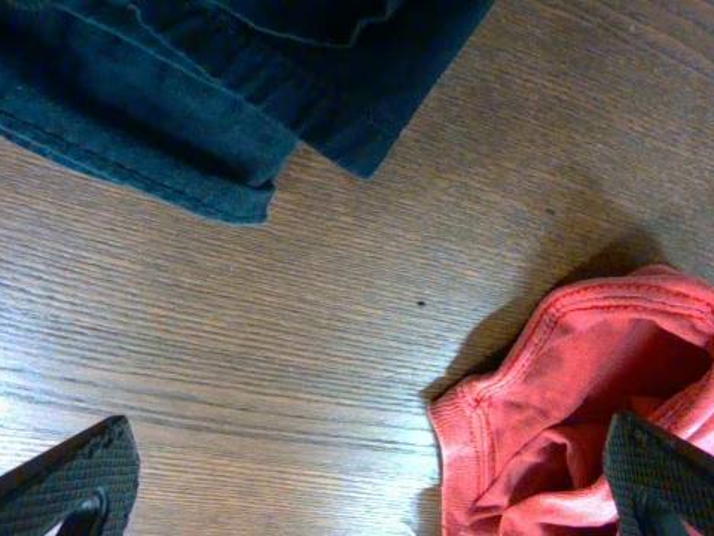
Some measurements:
For alignment with the wrinkled orange cloth seen at column 635, row 343, is a rightward move of the end effector required? Yes or no?
Yes
On which side, left or right, of the fingers is the dark navy garment seen at column 167, row 94?
Left for the dark navy garment seen at column 167, row 94.
In its own camera frame, must the tool tip rise or drop to point straight at the dark navy garment seen at column 167, row 94?
Up, toward the dark navy garment seen at column 167, row 94.
How far does the TCP still need to travel forward to reach the level of the wrinkled orange cloth seen at column 635, row 343?
Close to 0.068 m.
